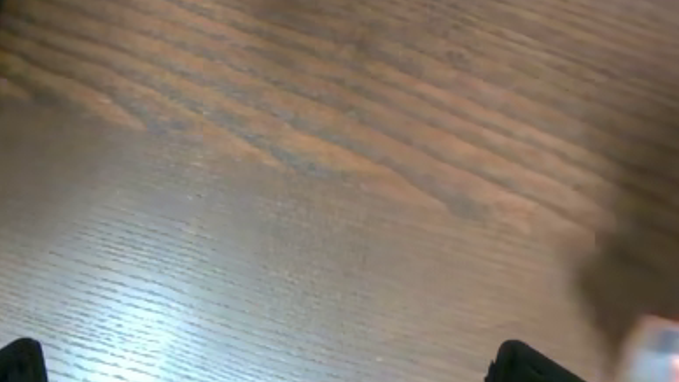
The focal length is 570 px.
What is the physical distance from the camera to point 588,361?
1.058 feet

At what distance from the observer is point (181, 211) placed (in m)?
0.284

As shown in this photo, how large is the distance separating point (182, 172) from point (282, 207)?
0.054m

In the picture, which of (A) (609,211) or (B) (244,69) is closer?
(B) (244,69)

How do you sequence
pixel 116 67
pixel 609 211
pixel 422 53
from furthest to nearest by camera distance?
pixel 609 211 → pixel 422 53 → pixel 116 67

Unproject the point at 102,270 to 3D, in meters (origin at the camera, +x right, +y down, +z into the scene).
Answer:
(-0.122, 0.041, 0.280)

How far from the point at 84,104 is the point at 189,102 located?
0.175 ft

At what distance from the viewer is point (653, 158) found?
320mm

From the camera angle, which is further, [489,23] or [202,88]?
[489,23]

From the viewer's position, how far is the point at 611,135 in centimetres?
31.6

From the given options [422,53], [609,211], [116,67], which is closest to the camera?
[116,67]

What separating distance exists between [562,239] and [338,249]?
0.118 meters

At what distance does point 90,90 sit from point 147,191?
0.195ft

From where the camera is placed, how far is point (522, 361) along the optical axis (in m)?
0.090

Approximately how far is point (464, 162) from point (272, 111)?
10.3 centimetres

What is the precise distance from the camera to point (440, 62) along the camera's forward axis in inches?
11.78

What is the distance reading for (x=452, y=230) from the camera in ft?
1.005

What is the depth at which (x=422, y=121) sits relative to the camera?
0.984 ft

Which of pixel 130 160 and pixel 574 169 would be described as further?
pixel 574 169

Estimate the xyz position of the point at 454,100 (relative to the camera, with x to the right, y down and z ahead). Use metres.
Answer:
(0.058, -0.047, 0.302)

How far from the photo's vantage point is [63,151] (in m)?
0.273

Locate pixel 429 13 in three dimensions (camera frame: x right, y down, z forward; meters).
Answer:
(0.045, -0.091, 0.297)

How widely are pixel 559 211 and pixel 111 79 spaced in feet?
0.792
